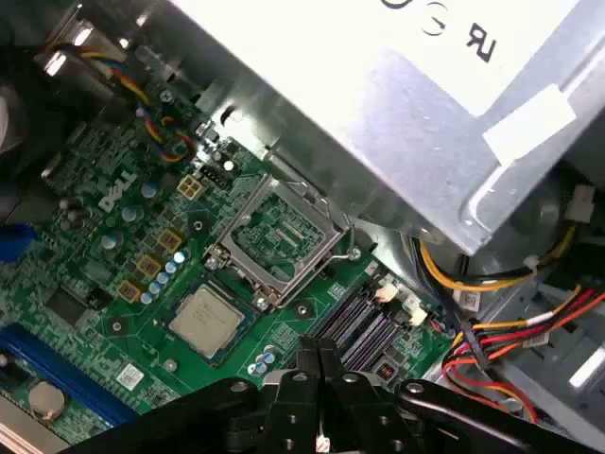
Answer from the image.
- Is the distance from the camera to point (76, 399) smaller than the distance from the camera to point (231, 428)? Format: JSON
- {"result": false}
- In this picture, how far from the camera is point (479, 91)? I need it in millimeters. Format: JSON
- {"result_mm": 65}
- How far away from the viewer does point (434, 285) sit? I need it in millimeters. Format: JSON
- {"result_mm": 208}
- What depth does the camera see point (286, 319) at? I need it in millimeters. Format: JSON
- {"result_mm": 214}
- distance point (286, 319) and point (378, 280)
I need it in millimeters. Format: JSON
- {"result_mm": 56}
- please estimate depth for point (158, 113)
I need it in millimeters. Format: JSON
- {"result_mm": 202}
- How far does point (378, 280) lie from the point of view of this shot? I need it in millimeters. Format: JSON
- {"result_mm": 210}
